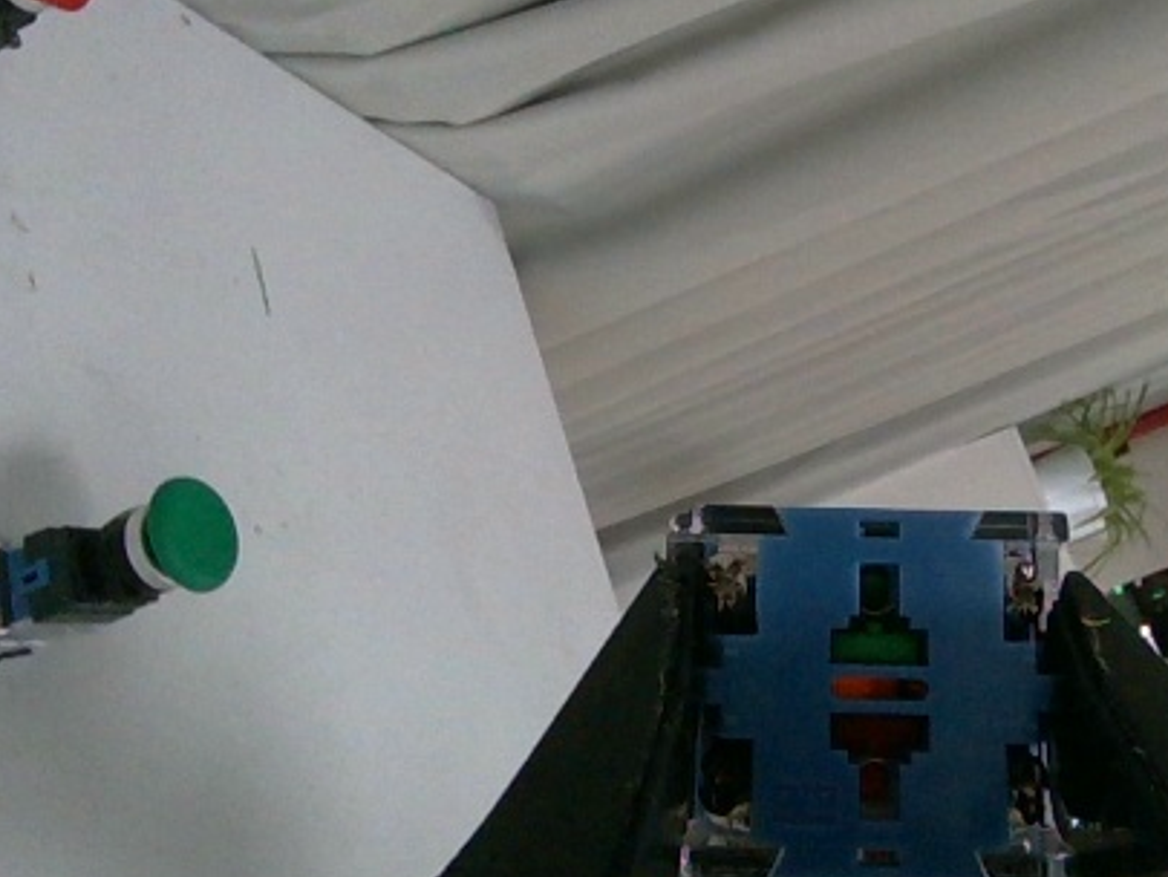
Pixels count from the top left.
Could you tell me whether the green button near 188,529 would fit into a gap 12 millimetres wide?
Options: Yes | No
Answer: No
